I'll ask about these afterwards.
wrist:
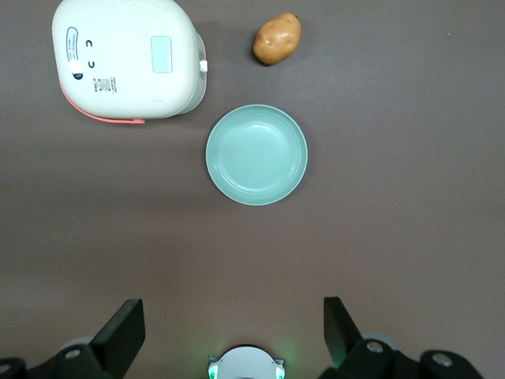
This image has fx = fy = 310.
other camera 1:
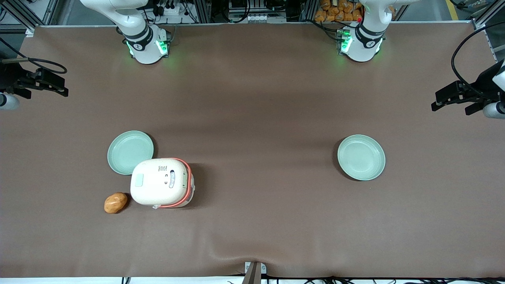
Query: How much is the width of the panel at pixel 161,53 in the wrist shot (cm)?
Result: 2.5 cm
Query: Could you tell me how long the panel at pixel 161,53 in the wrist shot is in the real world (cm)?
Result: 4.5 cm
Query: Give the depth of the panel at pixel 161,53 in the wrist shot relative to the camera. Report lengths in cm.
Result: 39.3 cm
